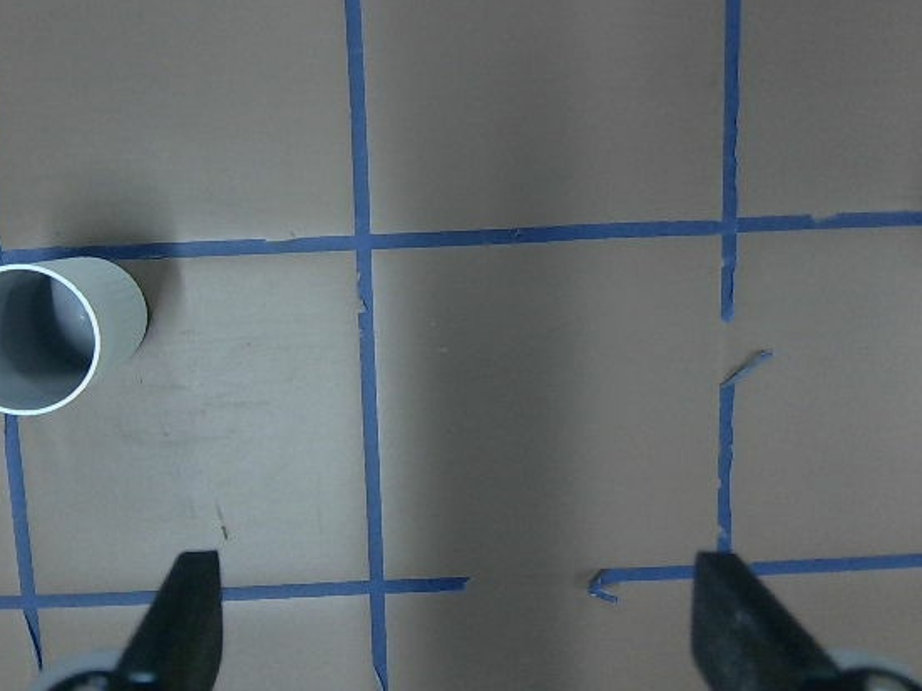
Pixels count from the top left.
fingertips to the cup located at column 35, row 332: 42.8 centimetres.
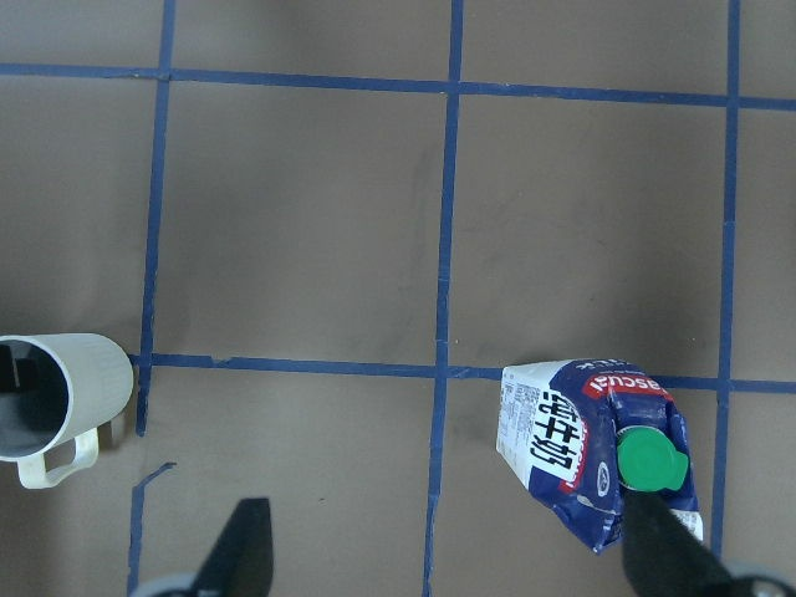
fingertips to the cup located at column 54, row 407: 42.0 centimetres.
